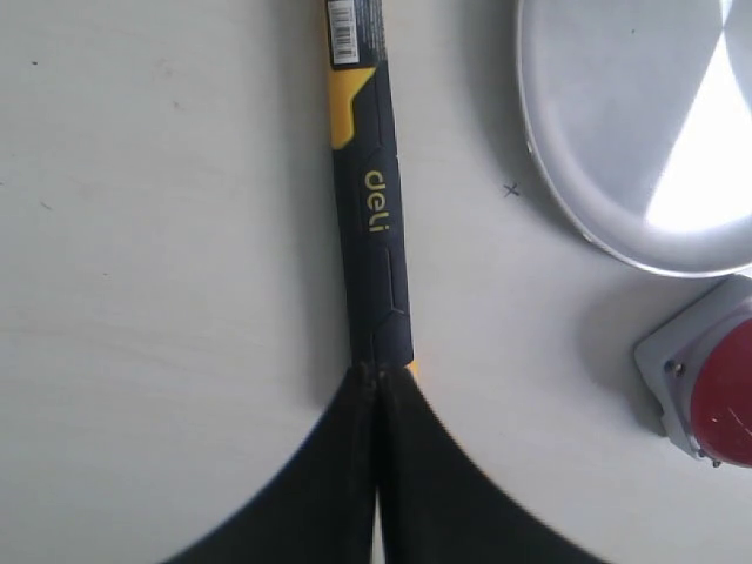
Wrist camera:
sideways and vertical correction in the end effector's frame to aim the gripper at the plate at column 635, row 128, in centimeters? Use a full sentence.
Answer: In the tool frame, pointing the fingers straight at the plate at column 635, row 128 calls for a shift of 13.3 cm to the right and 2.8 cm up.
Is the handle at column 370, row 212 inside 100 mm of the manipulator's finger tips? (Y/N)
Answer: N
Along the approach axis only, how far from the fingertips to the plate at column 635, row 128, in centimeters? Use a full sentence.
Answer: In the gripper's forward direction, the gap from the tips to the plate at column 635, row 128 measures 20.4 cm.
